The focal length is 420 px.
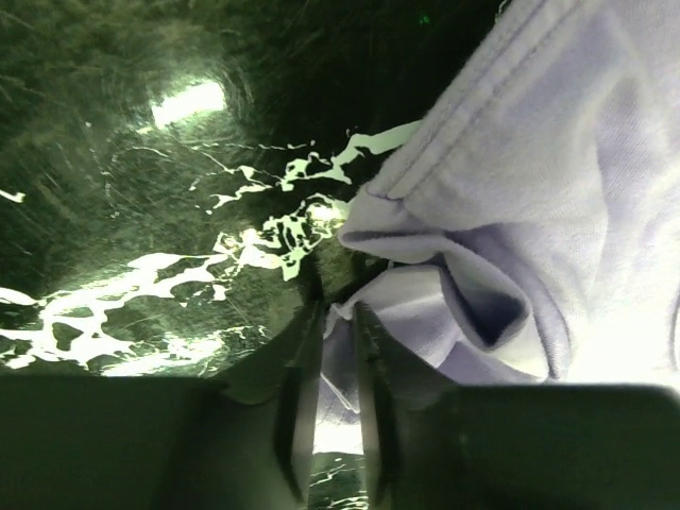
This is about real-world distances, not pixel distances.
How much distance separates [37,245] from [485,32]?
0.133m

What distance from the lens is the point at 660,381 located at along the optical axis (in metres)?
0.204

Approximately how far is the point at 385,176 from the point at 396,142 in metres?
0.012

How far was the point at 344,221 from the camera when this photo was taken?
124 mm

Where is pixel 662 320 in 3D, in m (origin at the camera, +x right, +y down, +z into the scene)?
(0.129, 0.025, 0.165)

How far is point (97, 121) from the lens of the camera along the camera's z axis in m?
0.097

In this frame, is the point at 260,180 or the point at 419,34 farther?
the point at 260,180

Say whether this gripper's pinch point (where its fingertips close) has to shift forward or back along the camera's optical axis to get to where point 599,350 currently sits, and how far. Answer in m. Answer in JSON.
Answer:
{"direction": "forward", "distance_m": 0.028}

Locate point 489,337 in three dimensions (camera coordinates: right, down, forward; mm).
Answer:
(46, 24, 129)

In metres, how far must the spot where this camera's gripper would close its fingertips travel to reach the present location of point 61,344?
0.103

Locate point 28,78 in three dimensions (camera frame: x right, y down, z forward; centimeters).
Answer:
(-6.8, -4.0, 9.0)

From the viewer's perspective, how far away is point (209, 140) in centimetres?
10.3

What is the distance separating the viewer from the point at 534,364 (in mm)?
135

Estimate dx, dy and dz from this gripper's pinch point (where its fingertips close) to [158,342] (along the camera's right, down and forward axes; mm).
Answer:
(-67, 12, 7)

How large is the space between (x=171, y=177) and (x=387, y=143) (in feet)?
0.189

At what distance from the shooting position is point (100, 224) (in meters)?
0.117

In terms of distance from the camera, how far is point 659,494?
30 mm

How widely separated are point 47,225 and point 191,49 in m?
0.068

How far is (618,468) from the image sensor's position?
1.19 inches

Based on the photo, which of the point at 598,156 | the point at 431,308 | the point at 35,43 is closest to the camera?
the point at 35,43

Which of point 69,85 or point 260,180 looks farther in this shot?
point 260,180

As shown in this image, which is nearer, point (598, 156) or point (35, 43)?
point (35, 43)

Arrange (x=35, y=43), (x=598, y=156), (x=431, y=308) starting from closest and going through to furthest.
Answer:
(x=35, y=43)
(x=598, y=156)
(x=431, y=308)

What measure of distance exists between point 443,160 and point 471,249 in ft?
0.107

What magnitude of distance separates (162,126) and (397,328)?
9.3cm

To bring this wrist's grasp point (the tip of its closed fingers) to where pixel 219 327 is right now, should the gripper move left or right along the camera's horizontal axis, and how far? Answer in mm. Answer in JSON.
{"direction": "left", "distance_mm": 43}

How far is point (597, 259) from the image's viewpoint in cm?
12.3
